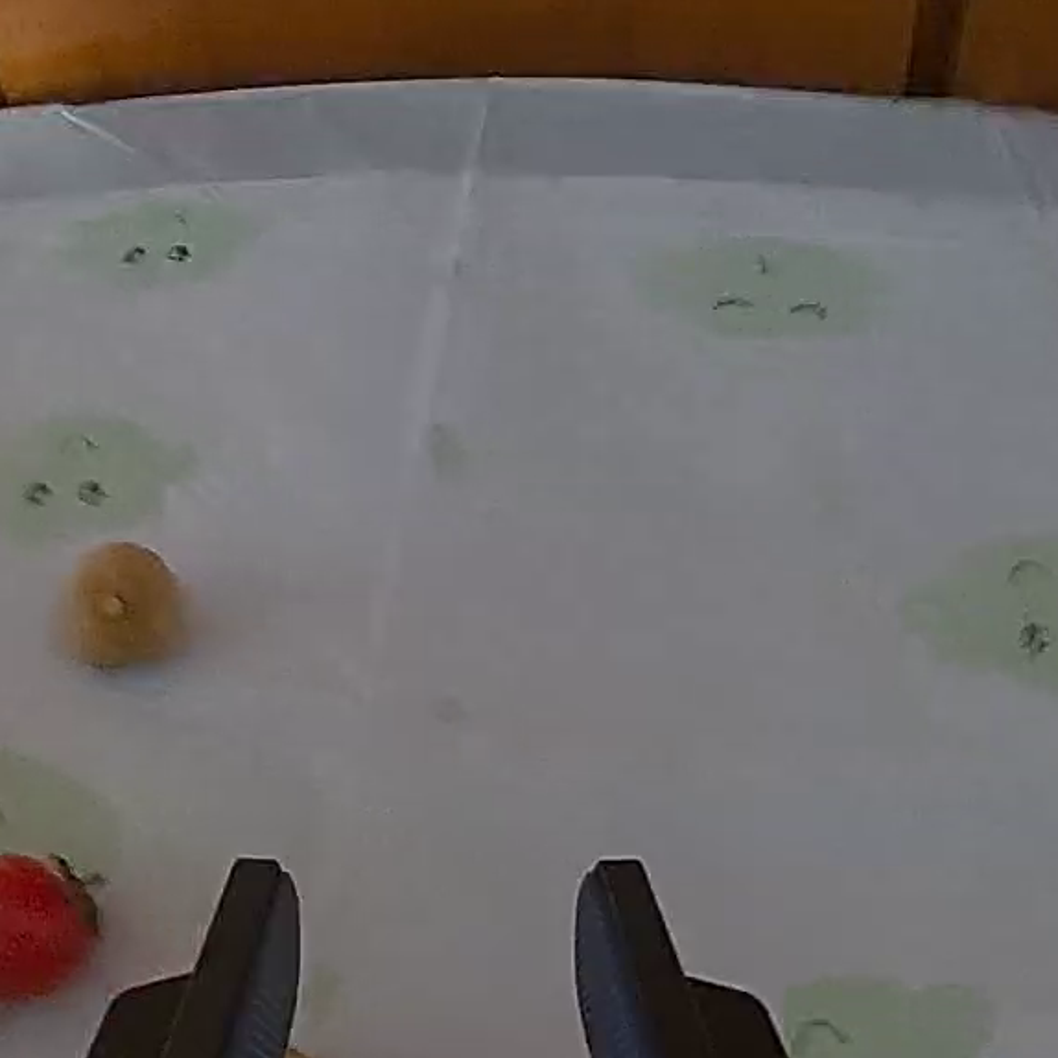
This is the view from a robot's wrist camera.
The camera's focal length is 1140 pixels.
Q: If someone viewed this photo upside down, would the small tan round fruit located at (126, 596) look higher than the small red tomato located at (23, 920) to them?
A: No.
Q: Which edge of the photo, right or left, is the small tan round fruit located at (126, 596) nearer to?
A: Left.
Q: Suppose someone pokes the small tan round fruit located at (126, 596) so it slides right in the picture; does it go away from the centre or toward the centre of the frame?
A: Toward the centre.
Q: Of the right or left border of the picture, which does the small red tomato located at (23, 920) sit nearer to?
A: Left.
